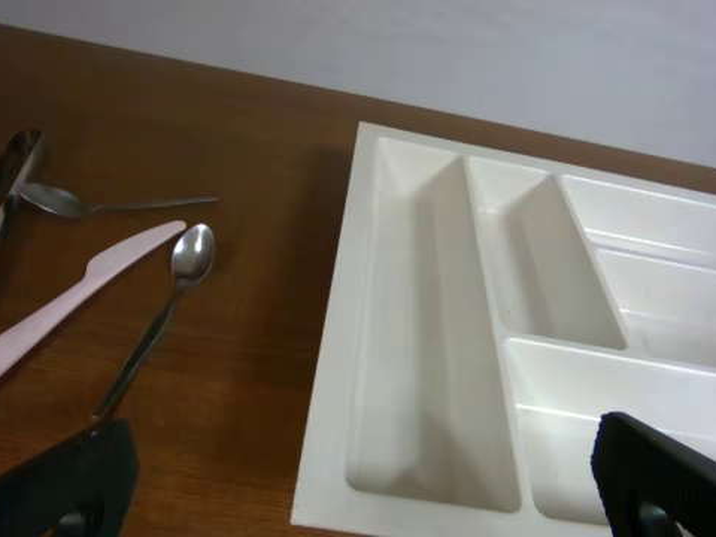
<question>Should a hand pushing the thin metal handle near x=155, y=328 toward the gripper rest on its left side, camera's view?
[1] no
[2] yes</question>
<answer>[2]</answer>
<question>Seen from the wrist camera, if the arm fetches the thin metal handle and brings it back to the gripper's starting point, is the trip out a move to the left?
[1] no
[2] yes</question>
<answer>[2]</answer>
